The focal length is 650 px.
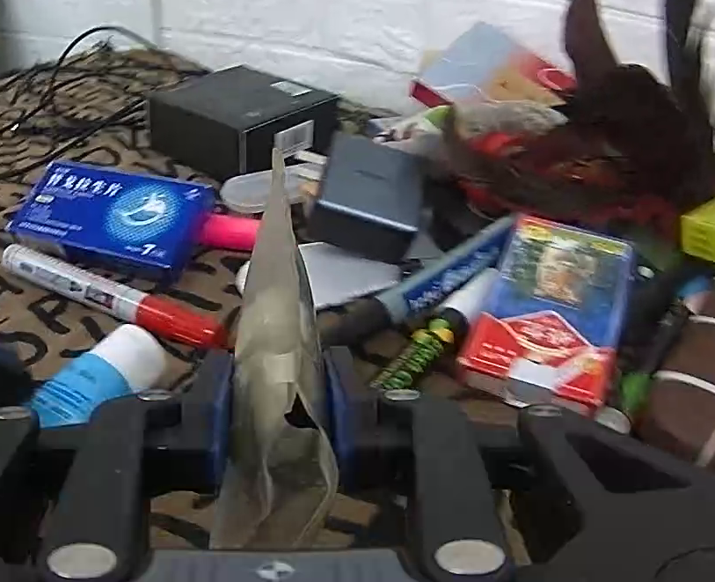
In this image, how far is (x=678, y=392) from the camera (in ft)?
0.729

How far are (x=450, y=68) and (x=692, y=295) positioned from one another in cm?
24.6

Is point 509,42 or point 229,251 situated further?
point 509,42

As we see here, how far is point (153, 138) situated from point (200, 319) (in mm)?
221

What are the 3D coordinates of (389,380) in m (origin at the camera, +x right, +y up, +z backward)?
(0.012, -0.034, -0.249)

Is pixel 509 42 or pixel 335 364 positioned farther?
pixel 509 42

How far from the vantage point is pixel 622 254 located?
282 mm

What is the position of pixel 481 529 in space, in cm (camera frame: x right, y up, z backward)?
(1.3, -2.5, -6.6)

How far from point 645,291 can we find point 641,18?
0.793 ft

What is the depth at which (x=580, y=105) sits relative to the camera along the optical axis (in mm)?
347

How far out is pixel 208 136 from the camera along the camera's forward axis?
1.339ft

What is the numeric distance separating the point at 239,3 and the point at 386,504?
52.8cm

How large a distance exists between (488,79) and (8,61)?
0.741 metres

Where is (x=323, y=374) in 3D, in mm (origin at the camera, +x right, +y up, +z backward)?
(-6, -15, -120)

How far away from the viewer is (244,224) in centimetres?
34.4

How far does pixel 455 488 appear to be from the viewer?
74mm

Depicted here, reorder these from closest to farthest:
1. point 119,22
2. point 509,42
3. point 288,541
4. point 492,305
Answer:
1. point 288,541
2. point 492,305
3. point 509,42
4. point 119,22

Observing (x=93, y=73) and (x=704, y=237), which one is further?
(x=93, y=73)

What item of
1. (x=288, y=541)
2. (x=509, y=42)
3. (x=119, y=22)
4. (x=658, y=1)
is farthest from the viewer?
(x=119, y=22)

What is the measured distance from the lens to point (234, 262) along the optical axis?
0.336 m

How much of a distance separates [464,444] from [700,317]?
21.5 centimetres

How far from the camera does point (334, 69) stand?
22.59 inches

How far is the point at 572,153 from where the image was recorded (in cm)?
31.3
